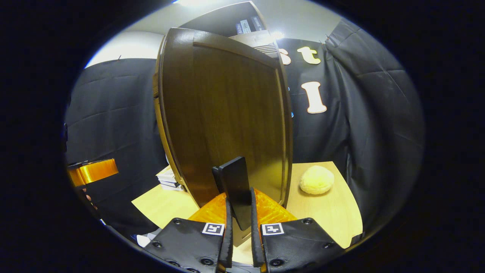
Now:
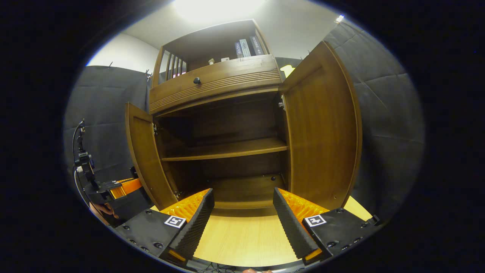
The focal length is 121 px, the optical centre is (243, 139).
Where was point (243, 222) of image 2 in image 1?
hidden
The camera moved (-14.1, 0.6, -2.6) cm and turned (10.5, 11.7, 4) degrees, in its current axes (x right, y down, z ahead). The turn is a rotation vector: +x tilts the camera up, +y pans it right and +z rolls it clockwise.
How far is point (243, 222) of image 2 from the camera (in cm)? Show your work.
Same point in image 1: hidden, so can't triangulate
Depth ≈ 45.4 cm
